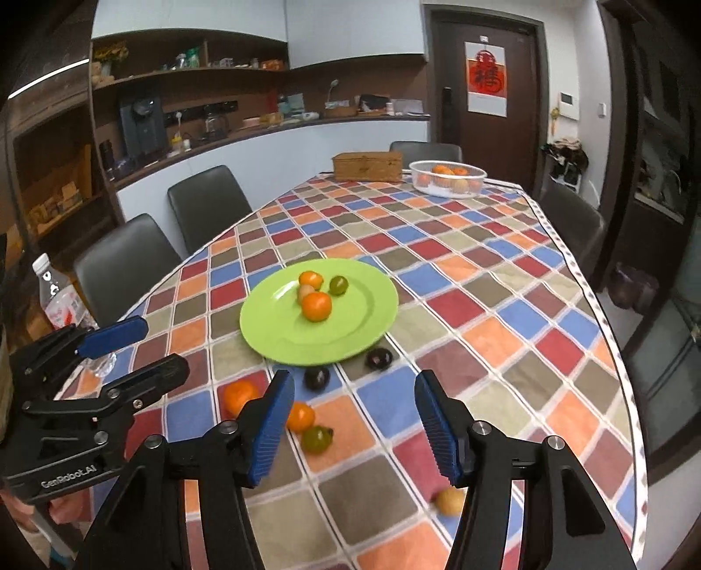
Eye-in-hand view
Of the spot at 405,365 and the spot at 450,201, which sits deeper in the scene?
the spot at 450,201
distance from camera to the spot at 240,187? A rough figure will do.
112 cm
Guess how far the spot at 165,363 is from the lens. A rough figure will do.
11 cm
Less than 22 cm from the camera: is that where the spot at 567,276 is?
no
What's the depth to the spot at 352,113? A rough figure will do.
169 cm
